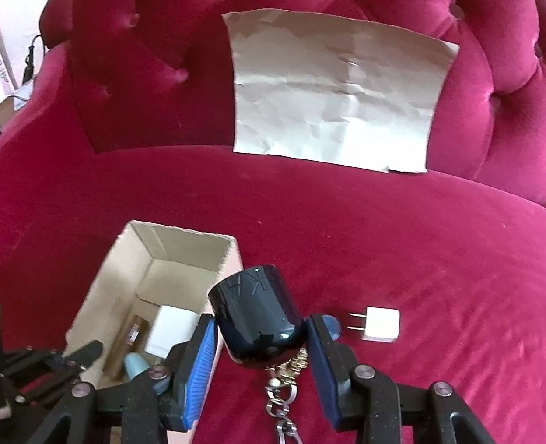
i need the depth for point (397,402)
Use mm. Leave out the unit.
57
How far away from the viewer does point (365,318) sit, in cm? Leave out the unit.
23
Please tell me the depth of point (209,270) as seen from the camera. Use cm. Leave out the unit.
28
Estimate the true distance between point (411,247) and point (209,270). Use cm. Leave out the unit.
24
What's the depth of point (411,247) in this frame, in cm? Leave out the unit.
29
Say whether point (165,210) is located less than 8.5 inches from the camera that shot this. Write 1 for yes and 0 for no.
0
